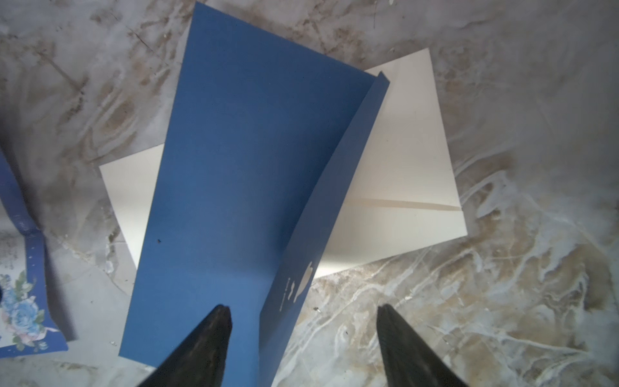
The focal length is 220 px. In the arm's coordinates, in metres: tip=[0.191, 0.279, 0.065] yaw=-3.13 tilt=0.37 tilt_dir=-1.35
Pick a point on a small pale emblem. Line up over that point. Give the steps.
Small pale emblem: at (303, 281)
Spot straight below the gripper: (310, 279)
Offset right in the image: about -0.004 m
Offset up in the image: about 0.001 m
Image right, in the arm's axes = (cos(yaw), sin(yaw)) = (cos(-3.13), sin(-3.13)) = (-1.000, -0.012)
Image up, in the arm's axes = (-sin(yaw), cos(yaw)) = (0.012, -1.000)
Move = offset right * image right + offset up * image up = -0.004 * (-1.000, -0.012) + 0.001 * (0.012, -1.000) = (0.004, -0.001) m
New position = tip + move = (0.191, 0.279) + (0.004, -0.001) = (0.195, 0.278) m
Length of the move = sqrt(0.004^2 + (-0.001)^2) = 0.004 m
Lined up to begin with (within 0.02 m)? 0.004 < 0.02, so yes
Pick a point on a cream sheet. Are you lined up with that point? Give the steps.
Cream sheet: at (401, 167)
Spot straight below the gripper: (310, 279)
Offset right in the image: about 0.056 m
Offset up in the image: about 0.060 m
Image right, in the arm's axes = (cos(yaw), sin(yaw)) = (cos(-3.13), sin(-3.13)) = (-1.000, -0.012)
Image up, in the arm's axes = (-sin(yaw), cos(yaw)) = (0.012, -1.000)
Move = offset right * image right + offset up * image up = 0.056 * (-1.000, -0.012) + 0.060 * (0.012, -1.000) = (-0.055, -0.061) m
New position = tip + move = (0.191, 0.279) + (-0.055, -0.061) = (0.136, 0.218) m
Length of the move = sqrt((-0.055)^2 + (-0.061)^2) = 0.082 m
Lined up (within 0.02 m)? 0.082 >= 0.02, so no
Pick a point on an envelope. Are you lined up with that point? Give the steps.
Envelope: at (240, 167)
Spot straight below the gripper: (310, 279)
Offset right in the image: about -0.043 m
Offset up in the image: about 0.061 m
Image right, in the arm's axes = (cos(yaw), sin(yaw)) = (cos(-3.13), sin(-3.13)) = (-1.000, -0.012)
Image up, in the arm's axes = (-sin(yaw), cos(yaw)) = (0.012, -1.000)
Move = offset right * image right + offset up * image up = -0.043 * (-1.000, -0.012) + 0.061 * (0.012, -1.000) = (0.044, -0.060) m
New position = tip + move = (0.191, 0.279) + (0.044, -0.060) = (0.235, 0.219) m
Length of the move = sqrt(0.044^2 + (-0.060)^2) = 0.074 m
Lined up (within 0.02 m)? 0.074 >= 0.02, so no
